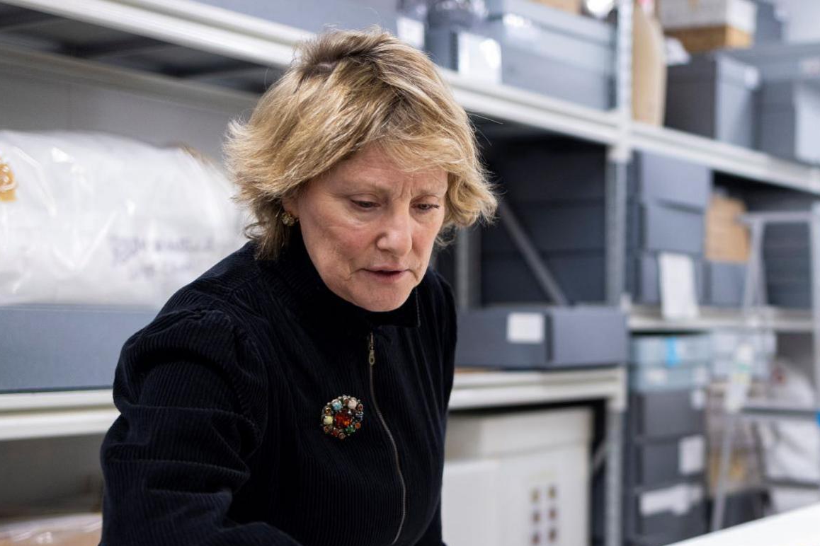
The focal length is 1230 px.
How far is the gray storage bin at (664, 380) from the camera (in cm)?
370.1
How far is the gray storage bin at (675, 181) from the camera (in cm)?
365.2
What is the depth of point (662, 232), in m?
3.648
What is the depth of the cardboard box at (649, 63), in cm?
359.0
